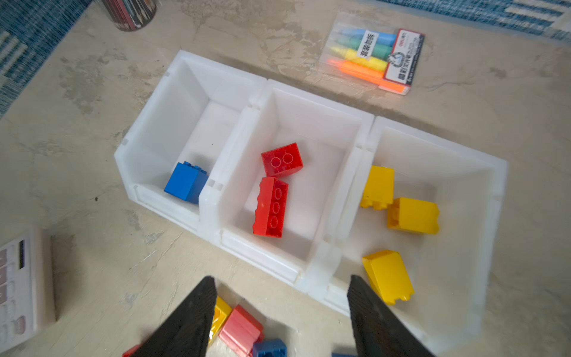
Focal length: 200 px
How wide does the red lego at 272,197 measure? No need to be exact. 0.03 m
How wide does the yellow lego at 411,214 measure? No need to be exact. 0.03 m
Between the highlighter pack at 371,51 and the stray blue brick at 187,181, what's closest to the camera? The stray blue brick
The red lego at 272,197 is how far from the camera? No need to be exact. 0.24 m
